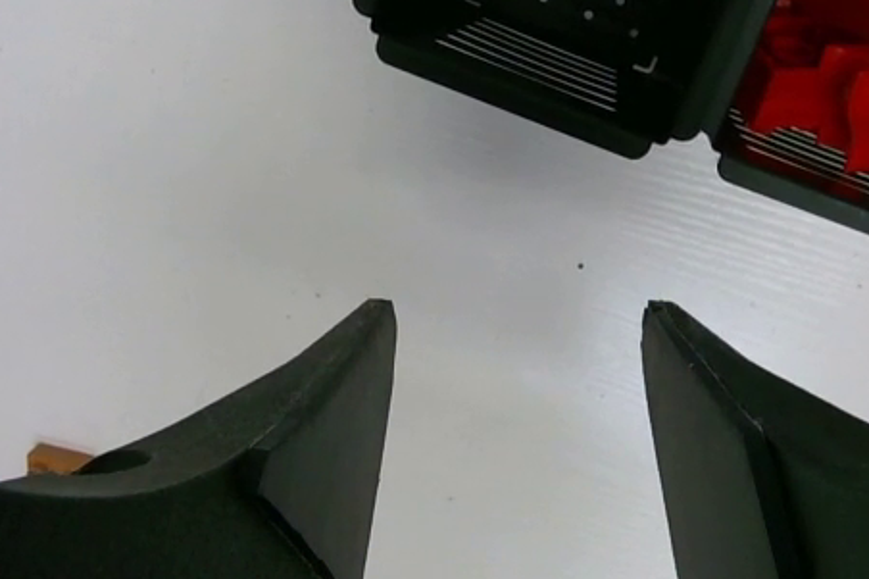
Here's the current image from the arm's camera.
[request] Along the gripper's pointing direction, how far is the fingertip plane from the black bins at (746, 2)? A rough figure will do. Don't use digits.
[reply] Two inches
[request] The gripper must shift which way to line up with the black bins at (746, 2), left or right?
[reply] Right
